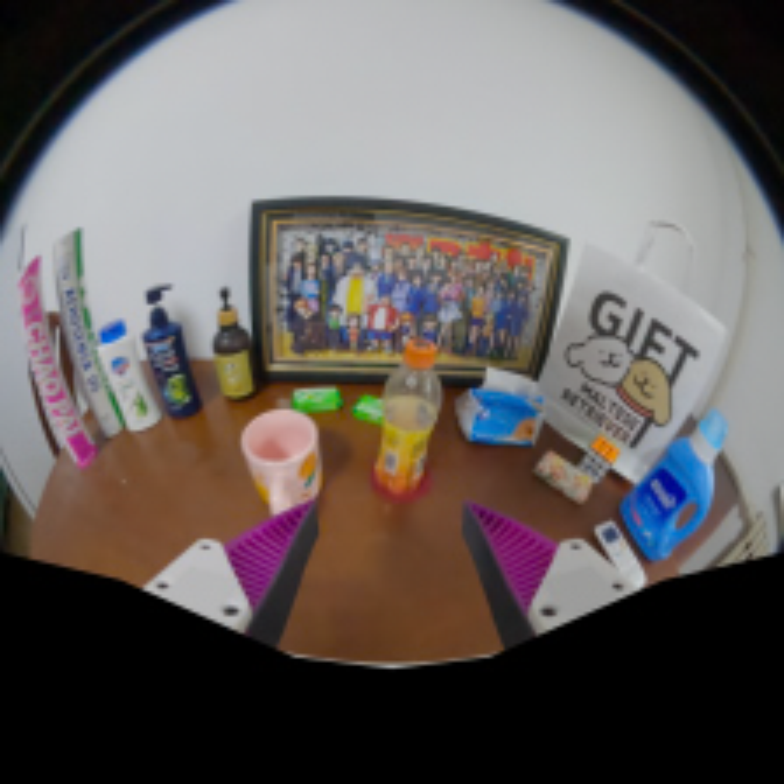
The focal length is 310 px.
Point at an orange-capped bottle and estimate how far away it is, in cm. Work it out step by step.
Pixel: (411, 425)
Edges: (388, 414), (437, 419)
Size in the image = √((437 - 388)² + (419 - 414)²) = 49 px
Actual size ≈ 5.2 cm
Distance = focal length × actual size / size in the image = 310 × 5.2 / 49 = 32.9 cm
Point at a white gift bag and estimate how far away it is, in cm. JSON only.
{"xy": [635, 351], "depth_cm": 38.3}
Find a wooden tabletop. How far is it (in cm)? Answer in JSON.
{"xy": [176, 491], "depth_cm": 34.4}
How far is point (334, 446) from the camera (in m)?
0.470
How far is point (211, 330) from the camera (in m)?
0.609
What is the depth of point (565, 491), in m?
0.409
